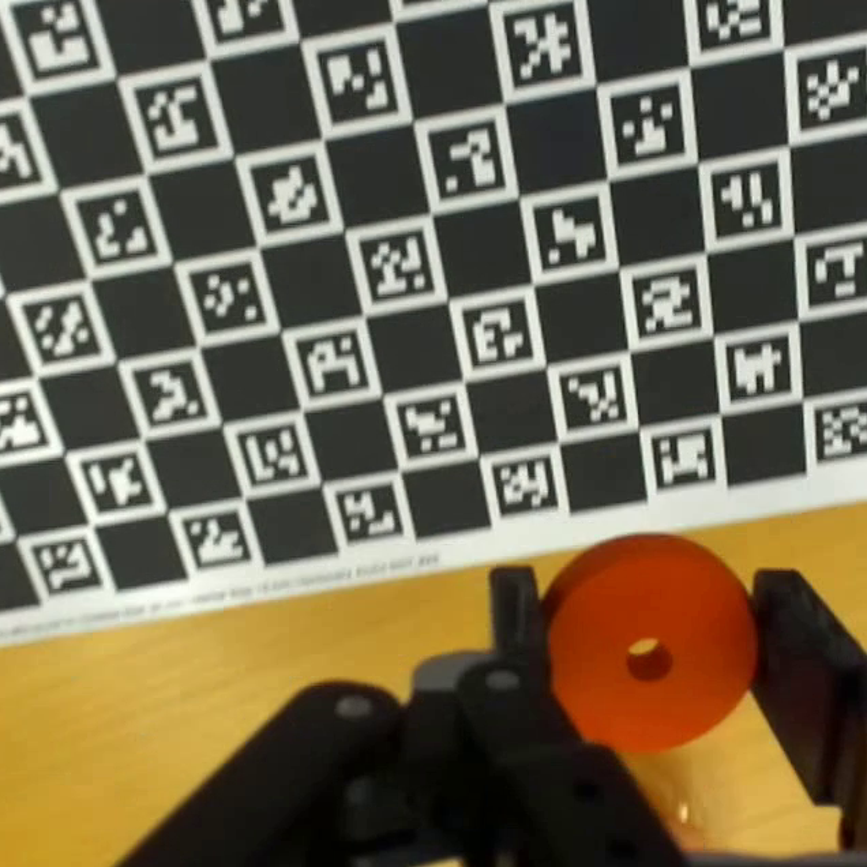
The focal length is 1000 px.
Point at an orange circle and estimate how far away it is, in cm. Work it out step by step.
Location: (642, 605)
Endpoints: (640, 536), (665, 752)
Size in pixels = sqrt((665 - 640)^2 + (752 - 536)^2) = 217 px
Real size ≈ 3.7 cm
Depth = focal length * real size / size in pixels = 1000 * 3.7 / 217 = 17.1 cm
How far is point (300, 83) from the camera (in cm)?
21.4
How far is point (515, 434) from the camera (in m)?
0.246
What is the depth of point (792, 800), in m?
0.292
